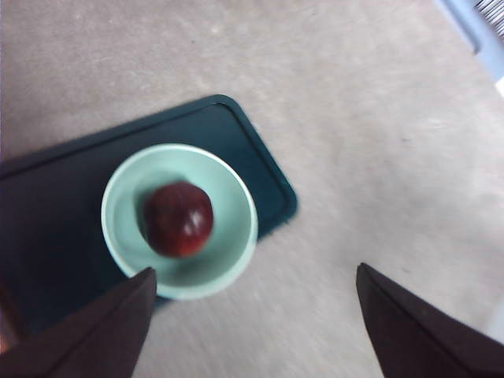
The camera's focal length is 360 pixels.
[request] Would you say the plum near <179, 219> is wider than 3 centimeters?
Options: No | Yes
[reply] Yes
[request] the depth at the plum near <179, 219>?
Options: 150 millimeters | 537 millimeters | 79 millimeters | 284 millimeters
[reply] 284 millimeters
